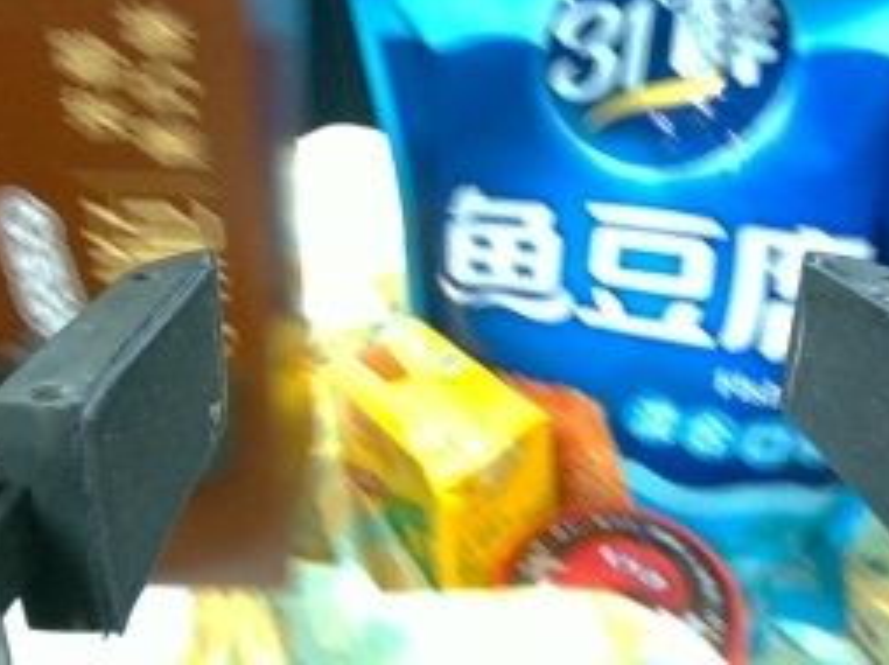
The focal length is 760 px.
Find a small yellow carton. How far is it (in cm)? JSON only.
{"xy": [446, 435], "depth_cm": 21.4}
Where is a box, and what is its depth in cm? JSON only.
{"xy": [89, 1], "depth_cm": 11.1}
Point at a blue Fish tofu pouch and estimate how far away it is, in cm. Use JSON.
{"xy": [733, 36], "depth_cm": 19.3}
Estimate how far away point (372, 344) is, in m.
0.253
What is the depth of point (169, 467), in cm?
8.0
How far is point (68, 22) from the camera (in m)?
0.113
